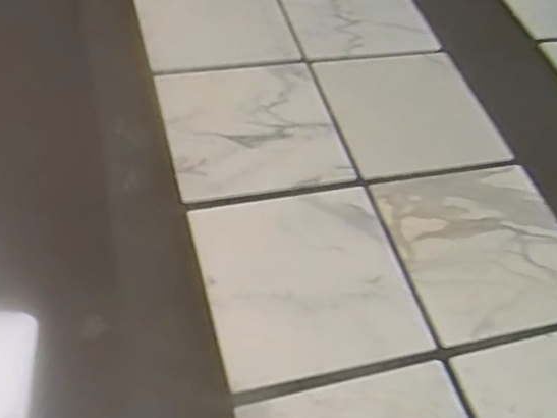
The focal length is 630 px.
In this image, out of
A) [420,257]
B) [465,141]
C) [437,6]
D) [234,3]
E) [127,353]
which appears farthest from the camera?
[437,6]

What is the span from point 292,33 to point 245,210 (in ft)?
1.411

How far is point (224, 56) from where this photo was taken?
1.162 meters

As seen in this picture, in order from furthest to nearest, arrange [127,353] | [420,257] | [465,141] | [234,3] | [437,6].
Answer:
[437,6] > [234,3] > [465,141] > [420,257] > [127,353]

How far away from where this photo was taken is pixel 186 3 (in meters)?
1.248

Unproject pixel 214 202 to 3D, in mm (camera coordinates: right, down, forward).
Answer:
(-100, -10, 987)

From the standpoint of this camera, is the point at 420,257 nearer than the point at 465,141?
Yes

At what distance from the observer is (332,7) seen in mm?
1265

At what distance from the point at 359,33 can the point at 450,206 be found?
16.33 inches

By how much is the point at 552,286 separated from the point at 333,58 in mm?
557

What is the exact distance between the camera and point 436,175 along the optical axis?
106.1cm

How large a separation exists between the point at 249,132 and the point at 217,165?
0.303ft

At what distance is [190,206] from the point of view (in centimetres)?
98.4

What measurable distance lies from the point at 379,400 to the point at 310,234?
0.858 feet

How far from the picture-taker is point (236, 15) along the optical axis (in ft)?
4.072

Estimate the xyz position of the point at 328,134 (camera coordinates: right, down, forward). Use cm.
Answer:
(8.6, -12.9, 109.0)

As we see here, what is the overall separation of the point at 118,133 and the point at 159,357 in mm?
418

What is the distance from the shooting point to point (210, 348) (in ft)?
2.811

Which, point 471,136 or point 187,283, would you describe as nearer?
point 187,283

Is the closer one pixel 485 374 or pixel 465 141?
pixel 485 374

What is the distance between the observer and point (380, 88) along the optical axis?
1.173m

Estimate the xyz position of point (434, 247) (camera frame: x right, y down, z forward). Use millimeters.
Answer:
(240, 59, 981)

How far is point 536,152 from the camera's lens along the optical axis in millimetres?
1209
